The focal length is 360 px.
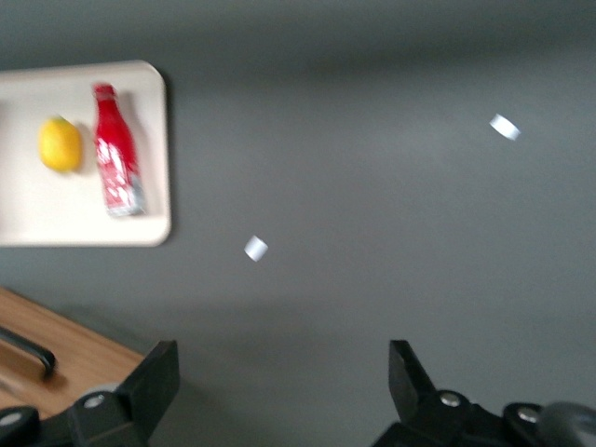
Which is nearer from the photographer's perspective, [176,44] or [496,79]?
[496,79]

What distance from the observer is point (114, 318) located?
56.0 cm

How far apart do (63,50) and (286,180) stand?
1.315ft

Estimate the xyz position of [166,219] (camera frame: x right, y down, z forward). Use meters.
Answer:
(-0.205, -0.007, 0.540)

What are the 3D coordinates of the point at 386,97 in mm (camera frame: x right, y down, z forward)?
(116, -176, 496)

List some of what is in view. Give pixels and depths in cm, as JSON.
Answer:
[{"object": "tray", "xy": [85, 219], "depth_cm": 55.6}]

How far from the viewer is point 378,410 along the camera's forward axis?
51.9 cm

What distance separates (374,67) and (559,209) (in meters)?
0.314

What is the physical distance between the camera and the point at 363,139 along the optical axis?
1.649ft

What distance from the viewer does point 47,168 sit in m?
0.537

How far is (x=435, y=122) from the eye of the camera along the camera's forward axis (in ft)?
1.606

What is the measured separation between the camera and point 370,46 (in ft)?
1.627

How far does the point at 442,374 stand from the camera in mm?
506

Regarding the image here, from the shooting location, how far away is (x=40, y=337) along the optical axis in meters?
0.510

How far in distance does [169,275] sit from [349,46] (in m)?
0.425

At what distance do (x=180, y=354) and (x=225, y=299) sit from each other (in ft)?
0.379

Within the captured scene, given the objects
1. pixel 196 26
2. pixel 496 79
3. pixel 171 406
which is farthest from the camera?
pixel 171 406

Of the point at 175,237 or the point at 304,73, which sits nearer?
the point at 304,73
